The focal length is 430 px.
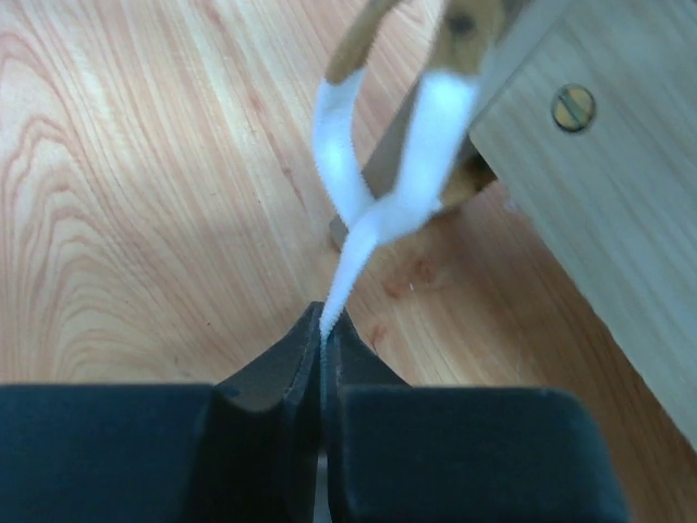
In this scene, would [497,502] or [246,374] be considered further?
[246,374]

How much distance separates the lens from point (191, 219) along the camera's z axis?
15.5 cm

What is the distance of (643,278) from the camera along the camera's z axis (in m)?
0.085

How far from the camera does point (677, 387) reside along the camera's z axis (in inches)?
3.46

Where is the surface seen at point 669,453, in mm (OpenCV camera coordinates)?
(137, 83, 178)

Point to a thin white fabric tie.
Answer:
(376,213)

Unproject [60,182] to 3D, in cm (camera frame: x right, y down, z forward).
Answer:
(-9.9, -2.6, 14.6)

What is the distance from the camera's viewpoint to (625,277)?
8.8cm

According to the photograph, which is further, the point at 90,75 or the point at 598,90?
the point at 90,75

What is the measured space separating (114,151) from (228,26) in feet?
0.298

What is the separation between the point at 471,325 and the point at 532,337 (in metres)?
0.030

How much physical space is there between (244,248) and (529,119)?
10.5 centimetres

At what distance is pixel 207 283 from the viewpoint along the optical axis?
0.484ft

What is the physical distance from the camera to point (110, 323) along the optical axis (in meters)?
0.132

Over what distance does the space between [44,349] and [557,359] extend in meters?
0.189

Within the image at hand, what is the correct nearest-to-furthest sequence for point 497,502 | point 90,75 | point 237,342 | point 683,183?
1. point 497,502
2. point 683,183
3. point 237,342
4. point 90,75

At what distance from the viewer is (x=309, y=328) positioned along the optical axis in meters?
0.117

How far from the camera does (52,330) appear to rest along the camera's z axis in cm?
12.6
